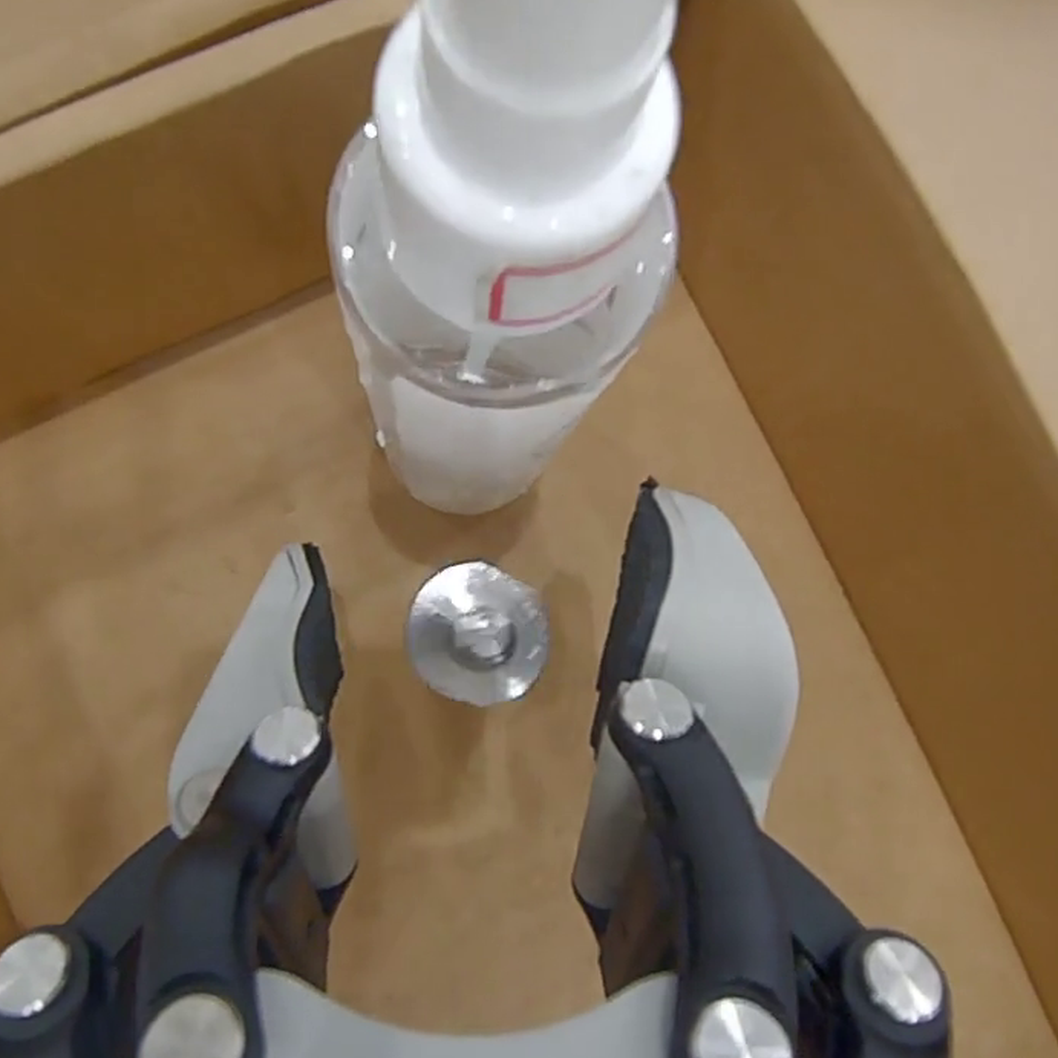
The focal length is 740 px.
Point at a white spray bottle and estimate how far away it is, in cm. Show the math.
Location: (501, 210)
Edges: (374, 110), (673, 152)
Span in pixels = √((673 − 374)² + (152 − 110)²) = 302 px
Physical span ≈ 2.5 cm
Distance = focal length × physical span ÷ span in pixels = 740 × 2.5 ÷ 302 = 6.1 cm
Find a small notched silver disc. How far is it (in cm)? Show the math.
Location: (473, 637)
Edges: (412, 602), (542, 667)
Span in pixels = √((542 − 412)² + (667 − 602)²) = 145 px
Physical span ≈ 3.3 cm
Distance = focal length × physical span ÷ span in pixels = 740 × 3.3 ÷ 145 = 16.8 cm
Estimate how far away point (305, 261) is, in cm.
16.2
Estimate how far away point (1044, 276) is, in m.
0.12
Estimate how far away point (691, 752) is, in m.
0.08
